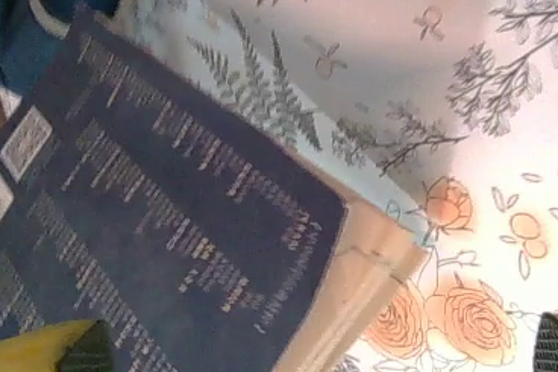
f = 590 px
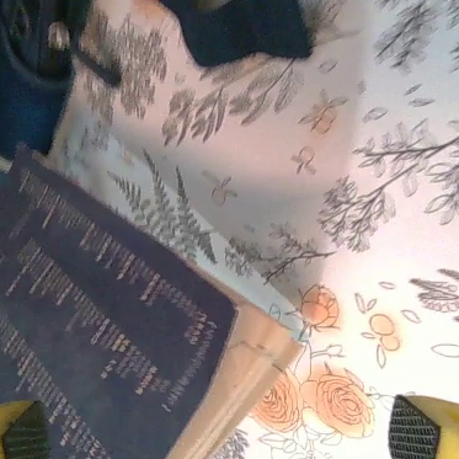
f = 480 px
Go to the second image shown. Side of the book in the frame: left.
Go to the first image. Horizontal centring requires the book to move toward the right.
